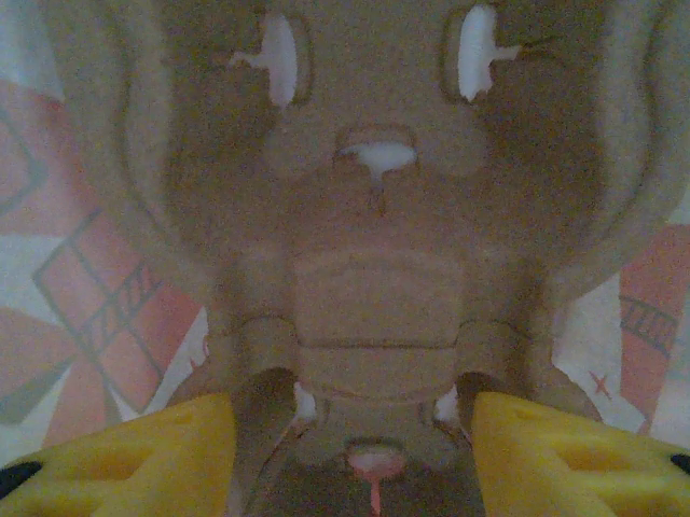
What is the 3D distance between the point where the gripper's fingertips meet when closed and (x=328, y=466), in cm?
2.7

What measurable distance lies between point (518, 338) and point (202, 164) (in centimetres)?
7.1

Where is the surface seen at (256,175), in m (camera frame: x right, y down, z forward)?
(-0.019, -0.018, 0.090)

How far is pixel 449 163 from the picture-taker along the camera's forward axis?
0.096m

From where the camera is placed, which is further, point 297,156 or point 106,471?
point 297,156

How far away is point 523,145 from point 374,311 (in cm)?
4.8

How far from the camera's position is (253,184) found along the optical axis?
0.089 metres

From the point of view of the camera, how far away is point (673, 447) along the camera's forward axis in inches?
2.60

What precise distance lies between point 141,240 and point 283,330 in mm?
30

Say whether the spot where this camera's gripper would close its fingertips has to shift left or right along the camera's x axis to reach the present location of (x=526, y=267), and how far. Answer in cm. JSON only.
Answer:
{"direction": "right", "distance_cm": 3.1}

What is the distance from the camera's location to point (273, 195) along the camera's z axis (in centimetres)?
8.9

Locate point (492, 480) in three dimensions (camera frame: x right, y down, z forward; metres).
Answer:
(0.029, 0.044, 0.082)

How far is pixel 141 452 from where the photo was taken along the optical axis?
0.071 m

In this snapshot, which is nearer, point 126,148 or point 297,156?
point 126,148

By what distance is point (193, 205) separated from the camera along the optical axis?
7.8 cm

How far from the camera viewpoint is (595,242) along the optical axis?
2.88 inches

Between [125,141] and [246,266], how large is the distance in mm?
29

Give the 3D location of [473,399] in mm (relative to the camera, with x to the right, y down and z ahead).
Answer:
(28, 31, 93)

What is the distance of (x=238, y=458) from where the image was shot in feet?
0.310

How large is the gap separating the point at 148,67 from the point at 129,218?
0.082 ft

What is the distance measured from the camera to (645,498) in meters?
0.058

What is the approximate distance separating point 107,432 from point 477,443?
0.072m

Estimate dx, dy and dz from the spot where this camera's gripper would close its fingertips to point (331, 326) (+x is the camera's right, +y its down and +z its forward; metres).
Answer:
(-0.004, -0.023, -0.018)

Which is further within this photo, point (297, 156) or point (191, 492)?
point (297, 156)
